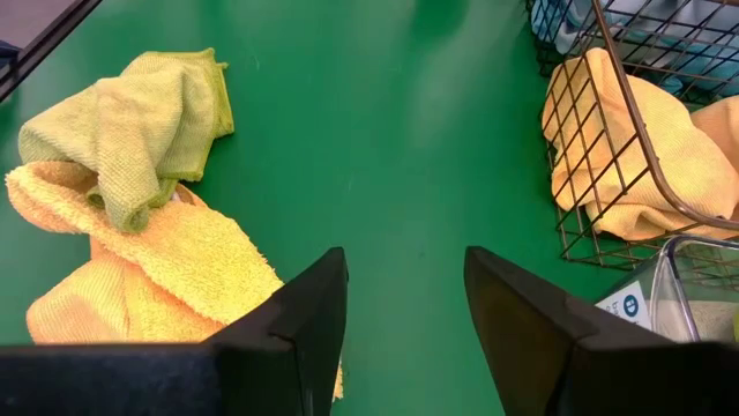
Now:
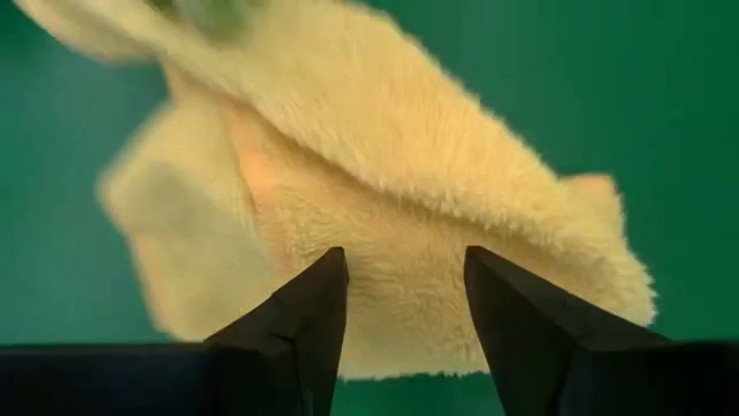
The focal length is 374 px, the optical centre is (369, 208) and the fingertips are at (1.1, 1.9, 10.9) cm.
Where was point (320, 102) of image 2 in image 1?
[180, 267]
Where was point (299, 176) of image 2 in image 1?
[160, 305]
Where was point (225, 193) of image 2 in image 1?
[111, 312]
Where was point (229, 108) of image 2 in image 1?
[126, 266]
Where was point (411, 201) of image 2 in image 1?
[222, 323]
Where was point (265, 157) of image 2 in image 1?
[141, 294]
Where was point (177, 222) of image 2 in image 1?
[74, 330]
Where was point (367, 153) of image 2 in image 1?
[201, 296]
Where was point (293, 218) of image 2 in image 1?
[150, 328]
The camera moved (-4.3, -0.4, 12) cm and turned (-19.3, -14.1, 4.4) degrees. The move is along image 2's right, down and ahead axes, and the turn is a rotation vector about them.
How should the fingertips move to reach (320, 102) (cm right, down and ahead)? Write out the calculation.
In image 1: (180, 267)
Lens distortion: too large to triangulate
Estimated depth ≈ 14.1 cm
Right of the camera = (x - centre x) × depth / focal length = (320 - 369) × 14.1 / 374 = -1.8 cm
Down from the camera = (y - centre y) × depth / focal length = (102 - 208) × 14.1 / 374 = -4.0 cm
From the fingertips = (right, down, depth) - fingertips = (-1.8, -4.0, 14.1) - (1.1, 1.9, 10.9) = (-2.9, -5.9, 3.2) cm
Between the fingers? no
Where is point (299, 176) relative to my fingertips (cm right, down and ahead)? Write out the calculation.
In image 1: (160, 305)
Lens distortion: small, but there's too little parallax to triangulate reliably
Estimated depth ≈ 13.7 cm
Right of the camera = (x - centre x) × depth / focal length = (299 - 369) × 13.7 / 374 = -2.6 cm
Down from the camera = (y - centre y) × depth / focal length = (176 - 208) × 13.7 / 374 = -1.2 cm
From the fingertips = (right, down, depth) - fingertips = (-2.6, -1.2, 13.7) - (1.1, 1.9, 10.9) = (-3.7, -3.1, 2.8) cm
Between the fingers? no
